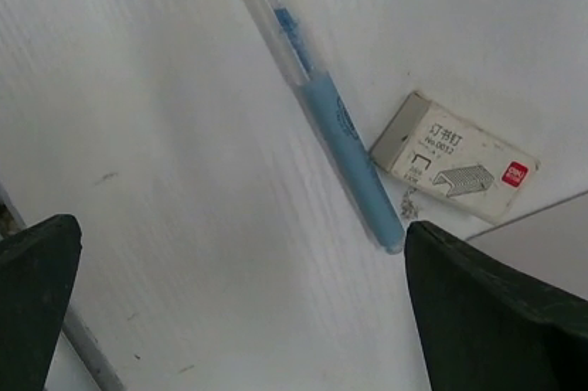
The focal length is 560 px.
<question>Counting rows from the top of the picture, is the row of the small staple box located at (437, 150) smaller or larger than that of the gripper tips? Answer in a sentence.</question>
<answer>The row number is smaller for the small staple box located at (437, 150).</answer>
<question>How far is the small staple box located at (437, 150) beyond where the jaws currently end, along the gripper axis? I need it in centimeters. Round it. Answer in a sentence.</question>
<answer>To be level with the small staple box located at (437, 150), the gripper must still advance 5 cm.</answer>
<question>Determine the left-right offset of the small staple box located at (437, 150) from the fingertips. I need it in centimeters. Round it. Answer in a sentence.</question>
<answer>The side-to-side move that centers the gripper on the small staple box located at (437, 150) is 7 cm right.</answer>
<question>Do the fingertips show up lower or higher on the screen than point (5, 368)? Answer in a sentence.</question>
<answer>The fingertips are higher in the picture.</answer>
